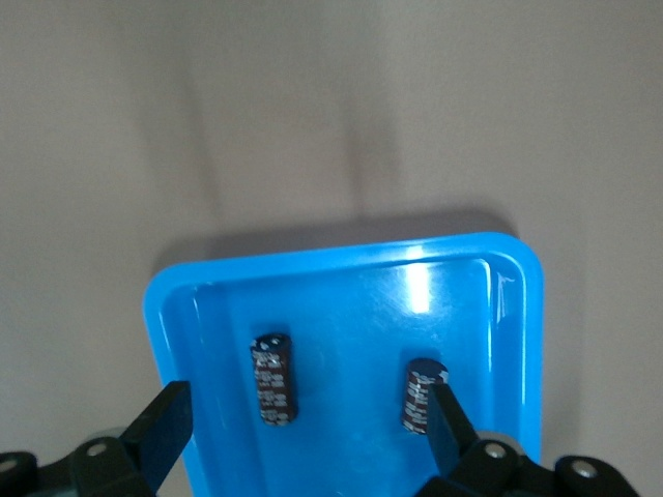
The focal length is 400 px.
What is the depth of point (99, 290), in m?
0.302
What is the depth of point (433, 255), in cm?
25.0
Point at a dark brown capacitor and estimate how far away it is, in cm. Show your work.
Location: (270, 349)
Edge pixels: (270, 333), (277, 424)
Apparent size = √((277 - 270)² + (424 - 333)²) = 91 px
Actual size ≈ 6.7 cm
Distance from the camera = focal length × actual size / apparent size = 400 × 6.7 / 91 = 29.5 cm
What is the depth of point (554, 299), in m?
0.288
